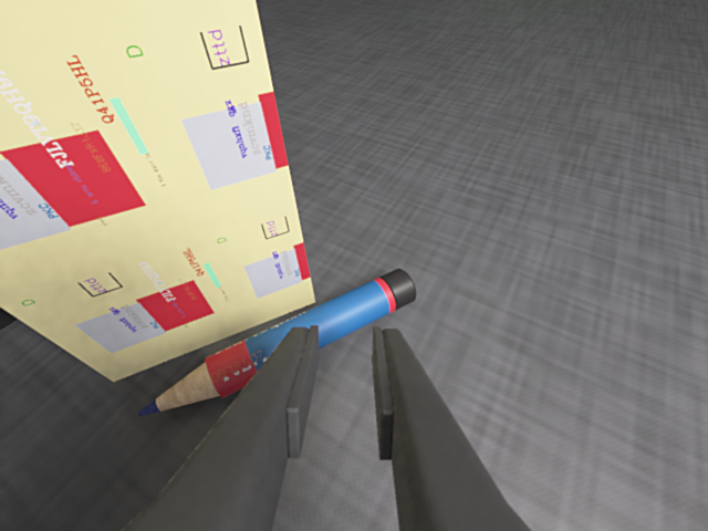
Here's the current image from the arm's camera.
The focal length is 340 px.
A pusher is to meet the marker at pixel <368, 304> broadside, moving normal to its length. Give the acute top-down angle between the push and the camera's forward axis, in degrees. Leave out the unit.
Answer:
29
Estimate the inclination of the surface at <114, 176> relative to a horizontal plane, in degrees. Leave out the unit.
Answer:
90
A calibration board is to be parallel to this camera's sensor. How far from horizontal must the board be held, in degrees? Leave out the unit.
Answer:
40
